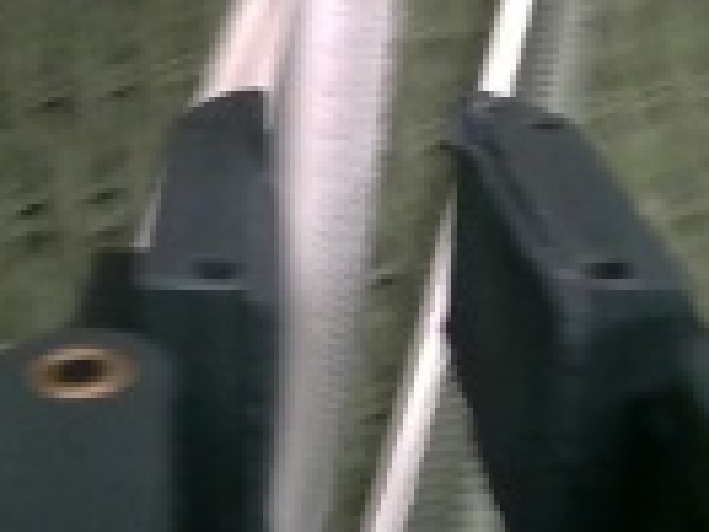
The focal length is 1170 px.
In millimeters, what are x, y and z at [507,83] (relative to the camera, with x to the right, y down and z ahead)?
(30, -36, 232)

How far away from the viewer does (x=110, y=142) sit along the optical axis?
8.28 inches

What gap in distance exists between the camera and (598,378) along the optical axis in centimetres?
7.9

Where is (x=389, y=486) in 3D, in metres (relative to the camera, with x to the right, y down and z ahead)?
(0.005, 0.036, 0.200)

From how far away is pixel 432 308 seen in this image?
0.213m

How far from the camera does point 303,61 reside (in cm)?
10.3

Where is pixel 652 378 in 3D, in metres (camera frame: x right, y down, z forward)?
(0.019, 0.007, 0.080)

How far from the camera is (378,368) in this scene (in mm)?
208

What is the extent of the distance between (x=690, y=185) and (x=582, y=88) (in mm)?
28

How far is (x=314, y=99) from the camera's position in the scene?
101 mm

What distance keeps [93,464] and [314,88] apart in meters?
0.048

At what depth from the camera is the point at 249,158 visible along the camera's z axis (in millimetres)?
95

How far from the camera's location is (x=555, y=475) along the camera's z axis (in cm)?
8.1

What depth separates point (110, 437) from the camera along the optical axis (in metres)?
0.065
